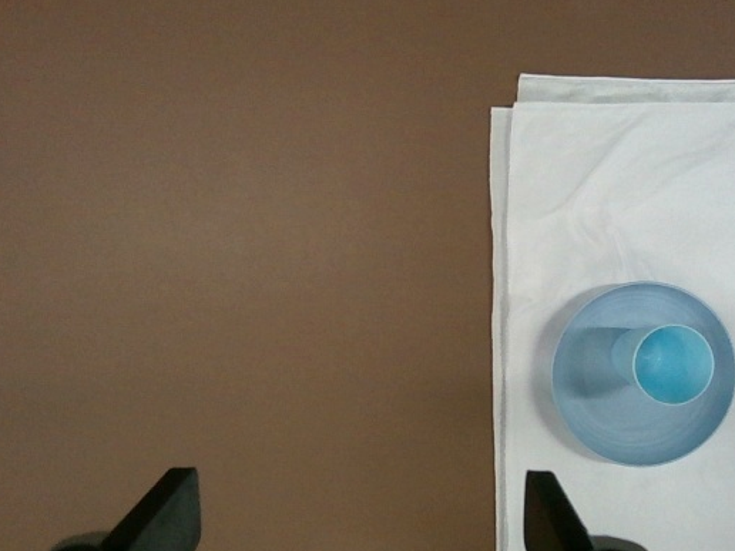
### Could a hand that only just wraps around the blue plate at (604, 416) manage to wrap around the blue cup?
yes

### If you resized a life-size image of the blue plate at (604, 416) to match the actual dimensions of the blue cup, would you be enlarging it?
no

### Suppose the arm on whichever side of the frame is closer handles the blue cup. Is that the left-side arm?
no

### Should someone behind the camera, looking the same way, grab the blue cup with their left or right hand to avoid reaching across their body?
right

### Want the blue plate at (604, 416) closer to the image centre? Push it from which side, left or right?
right

### Suppose the blue plate at (604, 416) gets bumped rightward in the photo. Does that move it toward the centre?
no

